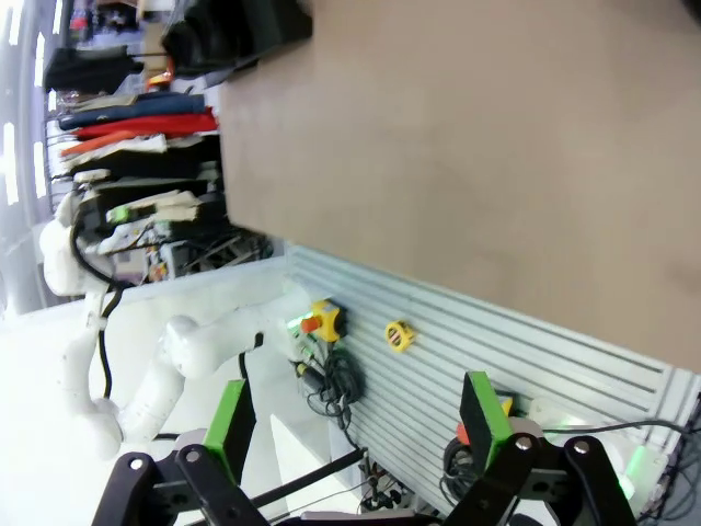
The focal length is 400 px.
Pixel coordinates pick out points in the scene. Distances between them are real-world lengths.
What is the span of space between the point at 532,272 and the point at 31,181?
487.5 cm

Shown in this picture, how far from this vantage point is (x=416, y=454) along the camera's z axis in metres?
0.841

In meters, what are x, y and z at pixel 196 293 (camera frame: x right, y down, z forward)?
(-0.798, 0.121, 1.954)

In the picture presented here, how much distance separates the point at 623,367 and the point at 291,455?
1.087 meters

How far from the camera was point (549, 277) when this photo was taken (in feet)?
1.207

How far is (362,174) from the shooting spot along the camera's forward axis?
1.901 ft

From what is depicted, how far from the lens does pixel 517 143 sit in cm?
36.3

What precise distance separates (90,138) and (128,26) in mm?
4329

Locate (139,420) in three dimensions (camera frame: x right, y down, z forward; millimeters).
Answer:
(-517, 369, 832)

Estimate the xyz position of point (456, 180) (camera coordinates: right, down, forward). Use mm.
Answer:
(122, -103, 441)

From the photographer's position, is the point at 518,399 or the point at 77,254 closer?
the point at 518,399

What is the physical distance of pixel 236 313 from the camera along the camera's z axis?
988 millimetres

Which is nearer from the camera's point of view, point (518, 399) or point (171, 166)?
point (518, 399)

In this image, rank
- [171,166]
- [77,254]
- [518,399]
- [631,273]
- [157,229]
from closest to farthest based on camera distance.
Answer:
[631,273] → [518,399] → [77,254] → [171,166] → [157,229]

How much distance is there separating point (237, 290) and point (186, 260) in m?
1.630

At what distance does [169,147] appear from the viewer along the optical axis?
5.547 feet

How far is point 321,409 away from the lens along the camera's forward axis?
3.813 feet

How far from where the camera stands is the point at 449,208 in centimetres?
45.7

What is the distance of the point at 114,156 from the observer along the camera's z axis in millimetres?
1532

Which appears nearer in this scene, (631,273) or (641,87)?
(641,87)

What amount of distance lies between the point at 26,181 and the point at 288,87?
4393 mm

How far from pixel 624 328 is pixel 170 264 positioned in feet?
10.132

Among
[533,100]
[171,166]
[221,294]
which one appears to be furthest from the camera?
[221,294]
